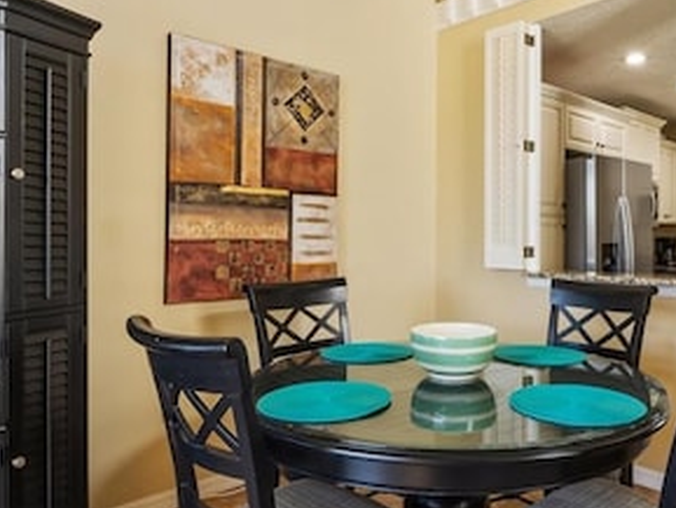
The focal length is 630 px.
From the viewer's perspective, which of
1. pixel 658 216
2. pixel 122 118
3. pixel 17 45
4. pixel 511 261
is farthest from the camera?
pixel 658 216

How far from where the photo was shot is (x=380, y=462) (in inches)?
53.7

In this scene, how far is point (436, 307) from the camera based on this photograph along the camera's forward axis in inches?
154

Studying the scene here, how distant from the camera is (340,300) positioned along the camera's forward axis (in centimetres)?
279

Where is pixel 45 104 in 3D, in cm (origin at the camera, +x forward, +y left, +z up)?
(215, 89, 48)

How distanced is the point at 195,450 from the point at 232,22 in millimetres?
2164

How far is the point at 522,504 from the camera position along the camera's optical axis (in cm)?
273

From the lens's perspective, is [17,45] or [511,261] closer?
[17,45]

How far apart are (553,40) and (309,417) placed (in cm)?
298

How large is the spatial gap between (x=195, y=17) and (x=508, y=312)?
87.2 inches

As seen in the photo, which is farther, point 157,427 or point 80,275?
point 157,427

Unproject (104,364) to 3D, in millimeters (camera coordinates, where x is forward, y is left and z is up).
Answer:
(2757, 910, -438)

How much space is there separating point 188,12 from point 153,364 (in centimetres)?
193

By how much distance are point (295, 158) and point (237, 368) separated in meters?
2.06

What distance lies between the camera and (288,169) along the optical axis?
127 inches

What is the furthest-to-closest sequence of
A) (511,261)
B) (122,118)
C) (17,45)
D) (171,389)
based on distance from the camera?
(511,261) > (122,118) > (17,45) > (171,389)

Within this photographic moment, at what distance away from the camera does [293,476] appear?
6.02ft

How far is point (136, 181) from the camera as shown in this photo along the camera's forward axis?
2.80 metres

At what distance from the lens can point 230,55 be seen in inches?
118

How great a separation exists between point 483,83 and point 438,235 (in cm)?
96

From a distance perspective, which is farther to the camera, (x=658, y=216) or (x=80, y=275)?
(x=658, y=216)

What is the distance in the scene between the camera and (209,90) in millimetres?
2951

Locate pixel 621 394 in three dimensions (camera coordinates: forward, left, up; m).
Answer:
(1.63, -0.78, -0.38)
